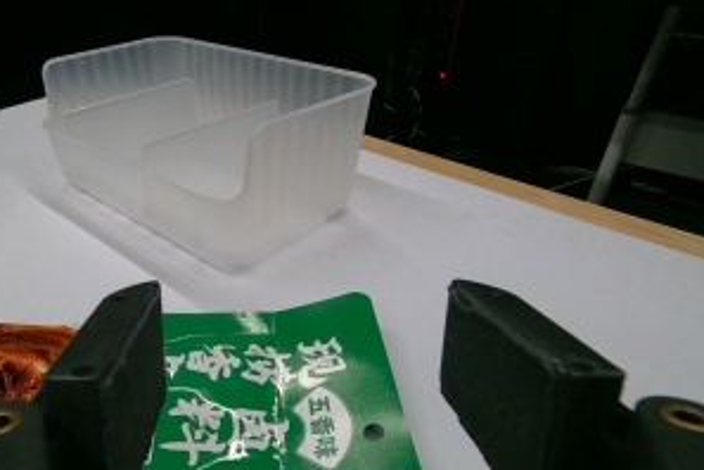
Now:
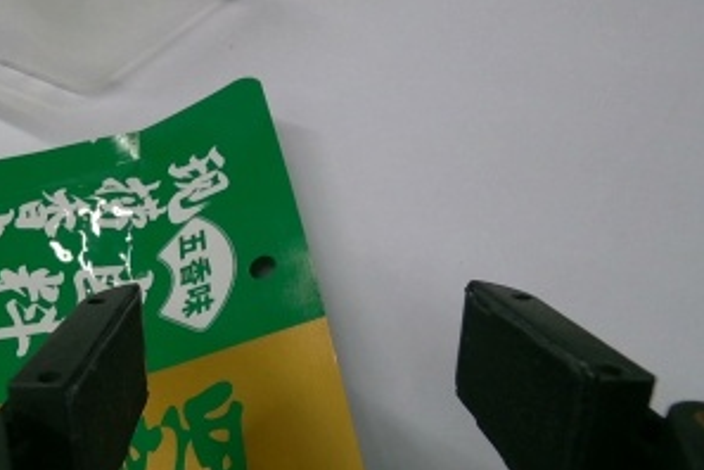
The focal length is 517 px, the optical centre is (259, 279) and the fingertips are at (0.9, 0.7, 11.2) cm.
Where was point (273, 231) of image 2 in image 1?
[380, 408]
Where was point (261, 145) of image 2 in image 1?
[370, 344]
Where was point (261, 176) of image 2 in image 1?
[371, 366]
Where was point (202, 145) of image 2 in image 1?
[324, 334]
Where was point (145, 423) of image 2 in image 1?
out of view
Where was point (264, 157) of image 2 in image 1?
[372, 353]
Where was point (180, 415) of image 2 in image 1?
out of view
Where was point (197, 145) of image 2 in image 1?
[320, 333]
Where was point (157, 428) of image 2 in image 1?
out of view
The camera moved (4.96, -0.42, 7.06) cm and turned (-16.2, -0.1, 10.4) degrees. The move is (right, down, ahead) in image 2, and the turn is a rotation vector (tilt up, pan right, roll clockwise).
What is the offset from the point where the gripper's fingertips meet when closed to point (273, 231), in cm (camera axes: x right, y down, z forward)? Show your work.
In image 1: (380, 408)
Lens distortion: small
Without the rotation = (380, 408) rotated by (16.2, 0.1, -10.4) degrees = (386, 237)
Parallax in x = 386 - 273 = 113 px
Pixels from centre = 386 - 259 = 127 px
Depth = (focal length × move right - pixels from centre × move ahead) / parallax = (517 × 4.96 - 127 × 7.06) / 113 = (2564.32 - 896.62) / 113 = 1667.7 / 113 = 14.8 cm
Right of the camera = (x - centre x) × depth / focal length = (273 - 259) × 14.8 / 517 = 0.4 cm
Down from the camera = (y - centre y) × depth / focal length = (231 - 279) × 14.8 / 517 = -1.4 cm
From the fingertips = (right, down, depth) - fingertips = (0.4, -1.4, 14.8) - (0.9, 0.7, 11.2) = (-0.5, -2.1, 3.6) cm
Would the fingertips close on that exact spot? no
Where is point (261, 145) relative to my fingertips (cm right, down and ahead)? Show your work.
In image 1: (370, 344)
Lens distortion: small
Without the rotation = (370, 344) rotated by (16.2, 0.1, -10.4) degrees = (369, 176)
Parallax in x = 369 - 261 = 108 px
Pixels from centre = 369 - 259 = 110 px
Depth = (focal length × move right - pixels from centre × move ahead) / parallax = (517 × 4.96 - 110 × 7.06) / 108 = (2564.32 - 776.6) / 108 = 1787.72 / 108 = 16.6 cm
Right of the camera = (x - centre x) × depth / focal length = (261 - 259) × 16.6 / 517 = 0.1 cm
Down from the camera = (y - centre y) × depth / focal length = (145 - 279) × 16.6 / 517 = -4.3 cm
From the fingertips = (right, down, depth) - fingertips = (0.1, -4.3, 16.6) - (0.9, 0.7, 11.2) = (-0.8, -5.0, 5.4) cm
Would the fingertips close on that exact spot? no
